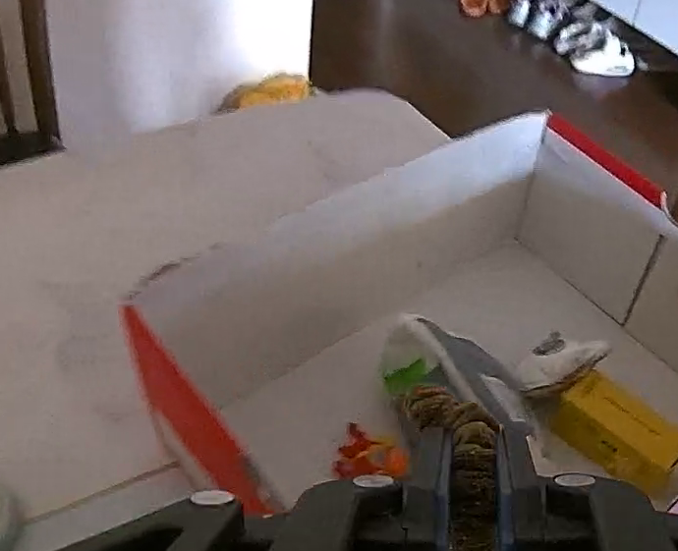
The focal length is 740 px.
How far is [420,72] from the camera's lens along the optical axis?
2152 mm

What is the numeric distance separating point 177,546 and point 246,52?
4.551ft

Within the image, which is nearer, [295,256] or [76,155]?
[295,256]

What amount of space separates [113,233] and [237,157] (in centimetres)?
11.8

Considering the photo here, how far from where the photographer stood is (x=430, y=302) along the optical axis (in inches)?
18.10

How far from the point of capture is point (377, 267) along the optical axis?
416 millimetres

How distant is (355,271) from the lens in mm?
406

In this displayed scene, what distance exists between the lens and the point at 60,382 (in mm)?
407

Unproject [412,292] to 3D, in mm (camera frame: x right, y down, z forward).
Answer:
(45, 10, 457)

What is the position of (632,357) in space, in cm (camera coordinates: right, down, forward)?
(18.2, 5.2, 43.2)

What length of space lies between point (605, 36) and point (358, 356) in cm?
210.3

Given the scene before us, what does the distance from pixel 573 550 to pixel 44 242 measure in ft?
1.53

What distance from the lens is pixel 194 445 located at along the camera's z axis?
1.022ft

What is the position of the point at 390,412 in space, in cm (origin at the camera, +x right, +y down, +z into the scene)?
(2.7, 7.5, 40.0)

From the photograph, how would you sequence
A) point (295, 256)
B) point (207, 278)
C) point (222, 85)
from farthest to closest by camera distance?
1. point (222, 85)
2. point (295, 256)
3. point (207, 278)

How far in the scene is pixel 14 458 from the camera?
369mm

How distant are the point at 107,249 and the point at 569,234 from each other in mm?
306

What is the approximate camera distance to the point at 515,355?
433 millimetres

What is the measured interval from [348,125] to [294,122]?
0.04 metres

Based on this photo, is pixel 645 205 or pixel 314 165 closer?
pixel 645 205

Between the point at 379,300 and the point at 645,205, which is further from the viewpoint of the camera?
the point at 379,300

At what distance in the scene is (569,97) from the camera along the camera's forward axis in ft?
6.88

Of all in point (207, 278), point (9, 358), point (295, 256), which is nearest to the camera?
point (207, 278)
